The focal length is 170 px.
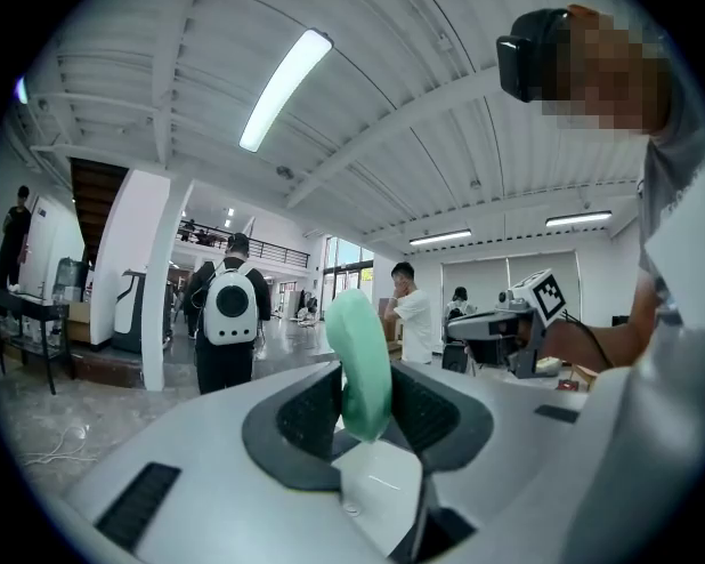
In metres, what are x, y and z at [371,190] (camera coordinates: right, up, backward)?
(0.261, 1.312, -2.270)

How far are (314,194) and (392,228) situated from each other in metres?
1.66

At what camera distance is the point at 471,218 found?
2.32m

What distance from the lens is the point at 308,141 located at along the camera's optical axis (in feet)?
4.93

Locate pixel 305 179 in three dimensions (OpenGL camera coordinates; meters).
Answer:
(-0.659, 1.402, -2.128)

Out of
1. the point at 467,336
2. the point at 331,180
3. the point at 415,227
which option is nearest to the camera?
the point at 467,336

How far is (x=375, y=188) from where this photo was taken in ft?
7.40

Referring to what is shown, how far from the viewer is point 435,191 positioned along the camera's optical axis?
212.9cm

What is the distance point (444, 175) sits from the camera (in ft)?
5.87

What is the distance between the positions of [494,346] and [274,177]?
9.096ft

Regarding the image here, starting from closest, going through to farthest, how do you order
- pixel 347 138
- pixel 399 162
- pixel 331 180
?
pixel 347 138 < pixel 399 162 < pixel 331 180

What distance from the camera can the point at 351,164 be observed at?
72.55 inches

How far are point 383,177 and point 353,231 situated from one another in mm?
1677

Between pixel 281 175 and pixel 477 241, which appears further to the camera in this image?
pixel 477 241

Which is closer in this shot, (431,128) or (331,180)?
(431,128)

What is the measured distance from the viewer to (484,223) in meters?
2.74

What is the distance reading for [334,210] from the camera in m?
2.97

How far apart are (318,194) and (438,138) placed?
182.4 centimetres

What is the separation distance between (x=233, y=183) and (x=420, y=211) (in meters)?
2.95

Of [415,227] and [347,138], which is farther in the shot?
[415,227]

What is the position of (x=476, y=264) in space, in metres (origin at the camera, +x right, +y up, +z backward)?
(3.193, 0.455, -3.847)

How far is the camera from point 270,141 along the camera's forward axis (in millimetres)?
1473

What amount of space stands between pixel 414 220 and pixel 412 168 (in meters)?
1.32
